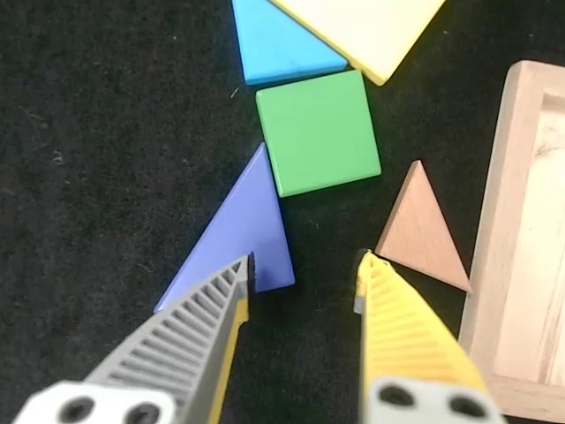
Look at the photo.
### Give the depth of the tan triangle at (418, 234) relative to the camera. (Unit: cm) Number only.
13.5

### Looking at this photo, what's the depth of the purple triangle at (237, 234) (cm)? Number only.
13.1

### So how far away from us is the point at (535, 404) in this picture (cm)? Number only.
13.8

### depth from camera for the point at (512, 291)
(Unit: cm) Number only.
14.1

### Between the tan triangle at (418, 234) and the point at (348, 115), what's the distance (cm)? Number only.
4.6

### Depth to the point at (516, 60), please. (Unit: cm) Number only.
14.2

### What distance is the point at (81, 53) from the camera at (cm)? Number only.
13.8

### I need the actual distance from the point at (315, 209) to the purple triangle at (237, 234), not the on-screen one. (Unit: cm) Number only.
3.0

